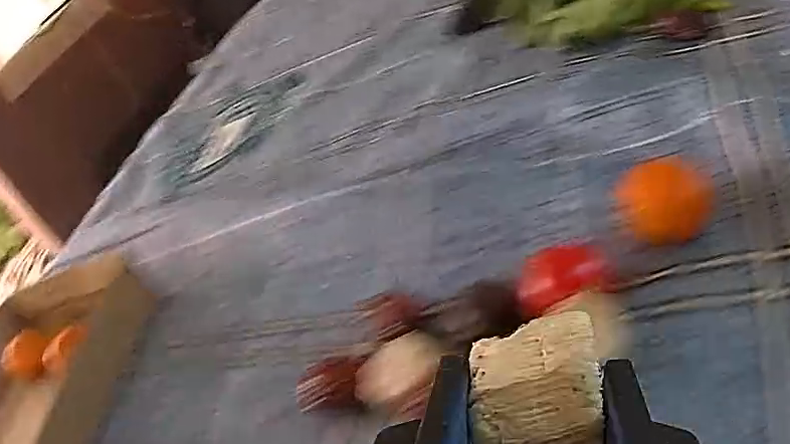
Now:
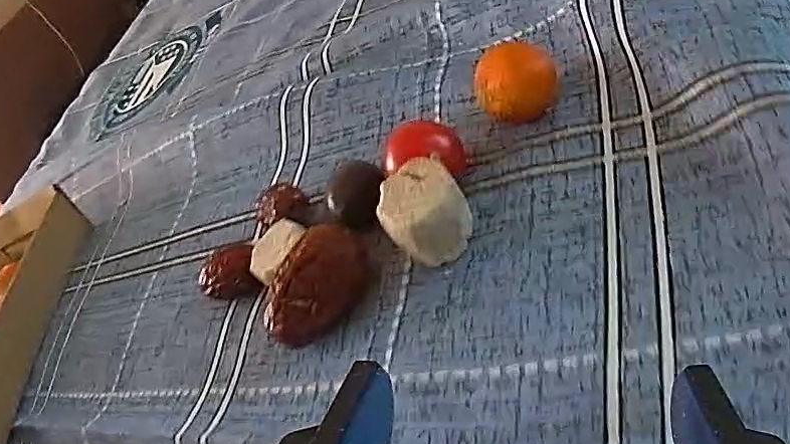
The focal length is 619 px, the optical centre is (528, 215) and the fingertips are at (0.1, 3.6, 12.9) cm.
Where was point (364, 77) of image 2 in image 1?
[479, 175]
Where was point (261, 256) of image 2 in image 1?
[376, 376]
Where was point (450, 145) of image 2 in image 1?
[600, 271]
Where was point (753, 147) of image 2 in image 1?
out of view
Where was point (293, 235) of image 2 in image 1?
[420, 361]
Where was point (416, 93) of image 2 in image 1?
[544, 200]
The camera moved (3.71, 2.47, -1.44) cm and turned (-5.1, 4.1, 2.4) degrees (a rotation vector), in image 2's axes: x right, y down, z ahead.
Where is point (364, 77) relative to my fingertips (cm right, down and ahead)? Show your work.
Match in image 1: (479, 175)
Lens distortion: too large to triangulate
Estimated depth ≈ 28.0 cm
Right of the camera ≈ -7.7 cm
Down from the camera ≈ -6.5 cm
From the fingertips = (right, down, depth) - fingertips = (-7.7, -6.5, 28.0) - (0.1, 3.6, 12.9) = (-7.8, -10.1, 15.1) cm
If I closed now, would that point be between the fingertips? no
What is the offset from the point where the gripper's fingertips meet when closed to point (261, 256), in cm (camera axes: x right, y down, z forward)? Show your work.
Match in image 1: (376, 376)
Lens distortion: too large to triangulate
Estimated depth ≈ 22.0 cm
Right of the camera ≈ -10.1 cm
Down from the camera ≈ 1.6 cm
From the fingertips = (right, down, depth) - fingertips = (-10.1, 1.6, 22.0) - (0.1, 3.6, 12.9) = (-10.2, -2.0, 9.1) cm
If I closed now, would that point be between the fingertips? no
